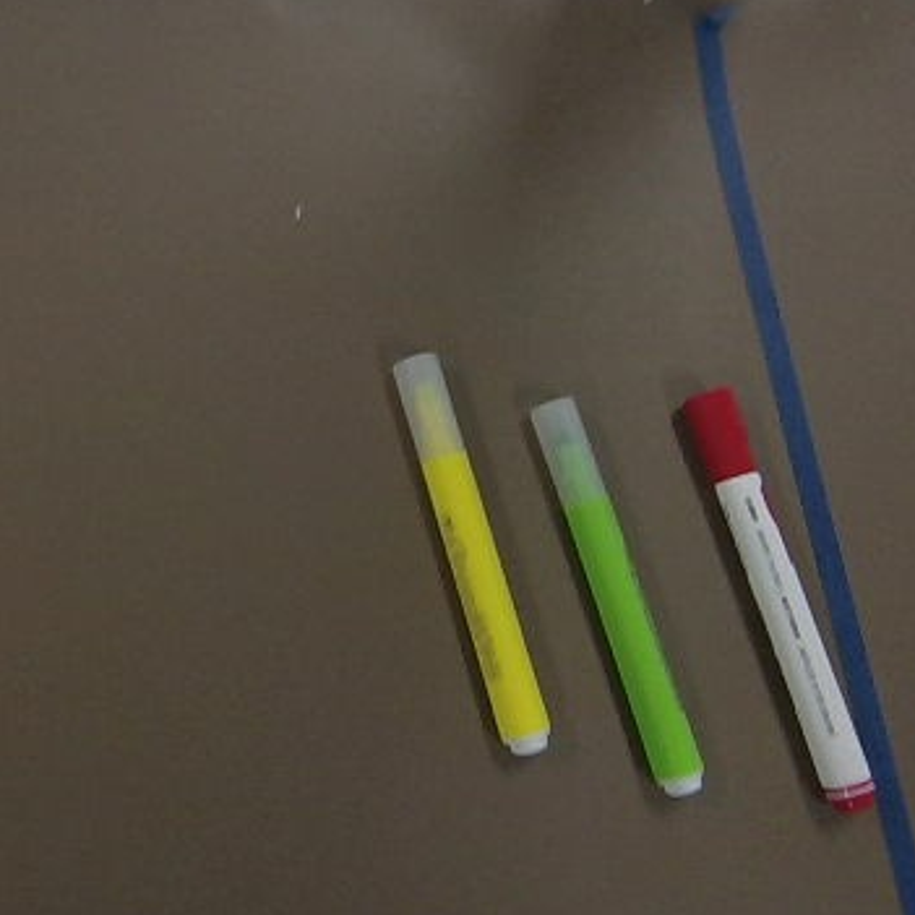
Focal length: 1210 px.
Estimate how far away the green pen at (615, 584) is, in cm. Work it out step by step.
Actual size ≈ 13.6 cm
Edge pixels: (553, 403), (686, 792)
Size in the image = √((686 - 553)² + (792 - 403)²) = 411 px
Distance from the camera = focal length × actual size / size in the image = 1210 × 13.6 / 411 = 40.0 cm
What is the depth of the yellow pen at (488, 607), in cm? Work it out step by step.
Actual size ≈ 13.6 cm
Edge pixels: (415, 358), (532, 753)
Size in the image = √((532 - 415)² + (753 - 358)²) = 412 px
Distance from the camera = focal length × actual size / size in the image = 1210 × 13.6 / 412 = 39.9 cm
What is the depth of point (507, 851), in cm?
39.4
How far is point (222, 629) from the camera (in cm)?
38.7
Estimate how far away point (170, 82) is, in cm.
41.0
